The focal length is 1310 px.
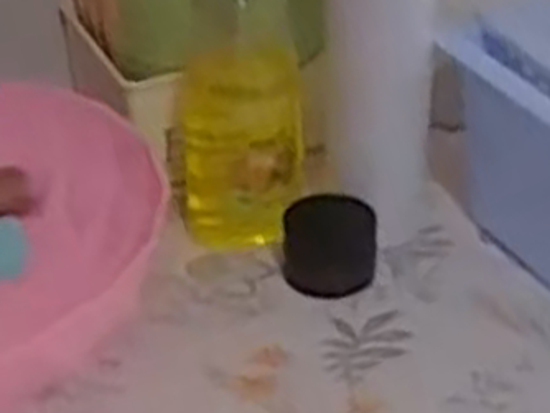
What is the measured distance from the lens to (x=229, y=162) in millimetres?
662

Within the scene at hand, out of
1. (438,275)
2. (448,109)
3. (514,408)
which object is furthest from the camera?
(448,109)

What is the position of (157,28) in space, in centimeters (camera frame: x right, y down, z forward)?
(-6.0, -9.1, 67.7)

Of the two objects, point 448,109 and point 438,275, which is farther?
point 448,109

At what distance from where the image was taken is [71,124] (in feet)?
2.22

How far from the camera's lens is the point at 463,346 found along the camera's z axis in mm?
587

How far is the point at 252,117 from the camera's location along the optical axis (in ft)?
2.11

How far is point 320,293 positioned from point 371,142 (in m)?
0.09

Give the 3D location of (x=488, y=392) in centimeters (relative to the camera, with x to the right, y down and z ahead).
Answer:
(9.2, 8.1, 56.2)

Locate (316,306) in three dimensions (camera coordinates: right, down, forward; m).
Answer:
(0.020, 0.047, 0.609)

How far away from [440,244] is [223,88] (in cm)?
13.6

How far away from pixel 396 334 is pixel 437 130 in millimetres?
180

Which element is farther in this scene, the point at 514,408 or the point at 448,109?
the point at 448,109

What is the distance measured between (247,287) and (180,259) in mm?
37

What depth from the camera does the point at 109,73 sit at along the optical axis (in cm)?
67.0

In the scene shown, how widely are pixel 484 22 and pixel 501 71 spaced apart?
3.2 centimetres

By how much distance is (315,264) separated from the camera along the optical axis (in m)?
0.62

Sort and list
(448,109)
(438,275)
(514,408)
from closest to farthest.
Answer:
1. (514,408)
2. (438,275)
3. (448,109)

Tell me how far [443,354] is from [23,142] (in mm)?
259

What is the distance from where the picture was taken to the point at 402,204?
0.66m

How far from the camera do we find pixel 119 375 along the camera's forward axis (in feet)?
1.88

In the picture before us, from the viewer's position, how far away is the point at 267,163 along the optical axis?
0.63 meters
